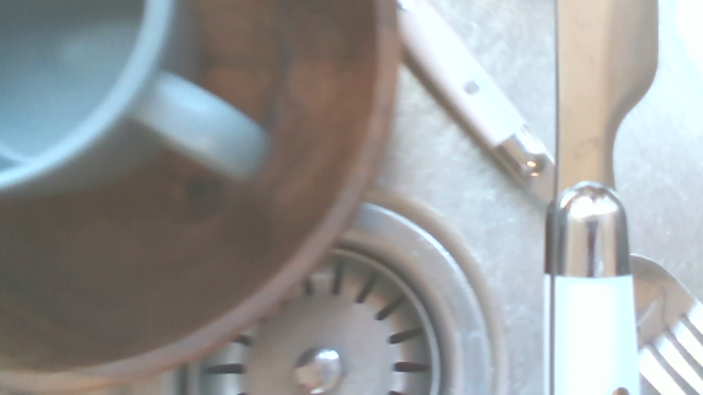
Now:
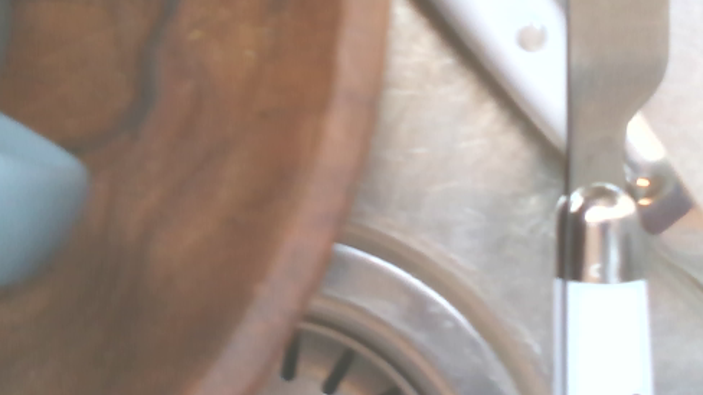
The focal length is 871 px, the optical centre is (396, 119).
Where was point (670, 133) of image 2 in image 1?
[551, 141]
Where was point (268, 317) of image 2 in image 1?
[343, 204]
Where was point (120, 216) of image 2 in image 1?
[257, 179]
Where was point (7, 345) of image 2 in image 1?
[200, 244]
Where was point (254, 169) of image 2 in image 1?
[330, 151]
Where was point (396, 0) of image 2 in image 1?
[403, 70]
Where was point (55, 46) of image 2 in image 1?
[223, 92]
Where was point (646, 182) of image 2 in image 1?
[534, 166]
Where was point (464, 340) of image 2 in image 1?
[438, 255]
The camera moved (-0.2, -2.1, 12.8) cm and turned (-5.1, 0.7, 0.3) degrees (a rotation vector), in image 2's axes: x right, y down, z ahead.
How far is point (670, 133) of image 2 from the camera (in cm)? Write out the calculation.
Same point in image 1: (551, 141)
Lens distortion: small
Without the rotation = (551, 141) rotated by (5.1, -0.7, -0.3) degrees = (540, 63)
Parallax in x = 540 - 670 = -130 px
Pixels from centre = 540 - 396 = 144 px
Depth = (focal length * move right - pixels from centre * move ahead) / parallax = (871 * (-0.2) - 144 * 12.8) / (-130) = (-174.2 - 1843.2) / (-130) = -2017.4 / (-130) = 15.5 cm
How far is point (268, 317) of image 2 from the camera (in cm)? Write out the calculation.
Same point in image 1: (343, 204)
Lens distortion: small
Without the rotation = (343, 204) rotated by (5.1, -0.7, -0.3) degrees = (333, 127)
Parallax in y = 127 - 317 = -190 px
Pixels from centre = 127 - 119 = 8 px
Depth = (focal length * move down - pixels from centre * move ahead) / parallax = (871 * (-2.1) - 8 * 12.8) / (-190) = (-1829.1 - 102.4) / (-190) = -1931.5 / (-190) = 10.2 cm
